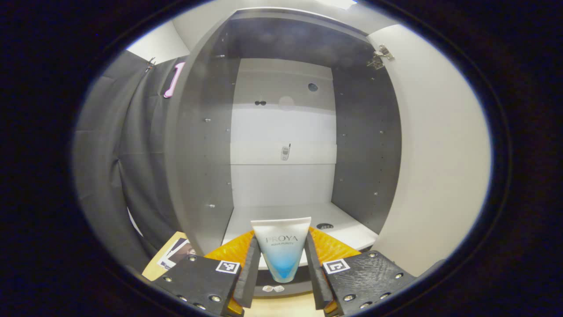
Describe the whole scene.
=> A gripper with black and orange fingers holds a white and blue tube in front of an open, mostly empty cabinet. The cabinet has dark grey sides and a pale back panel, with a white door open on the right. Dark fabric hangs on the left, and the wide-angle view is surrounded by black.
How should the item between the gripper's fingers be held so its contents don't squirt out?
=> Gently, without squeezing hard
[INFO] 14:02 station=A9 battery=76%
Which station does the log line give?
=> The log line gives station A9.
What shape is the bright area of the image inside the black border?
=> Roughly oval
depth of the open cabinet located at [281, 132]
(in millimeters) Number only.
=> 389
